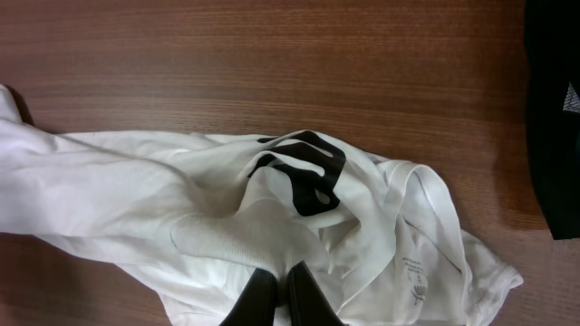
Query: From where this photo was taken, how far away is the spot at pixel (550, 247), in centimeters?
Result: 21.9 centimeters
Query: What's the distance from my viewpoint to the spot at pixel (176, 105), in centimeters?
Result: 29.3 centimeters
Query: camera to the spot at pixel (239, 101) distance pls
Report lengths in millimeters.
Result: 280 millimeters
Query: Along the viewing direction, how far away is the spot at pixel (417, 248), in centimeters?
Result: 21.6 centimeters
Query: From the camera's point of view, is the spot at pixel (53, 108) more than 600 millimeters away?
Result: no
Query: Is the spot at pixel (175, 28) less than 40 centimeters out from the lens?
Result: yes
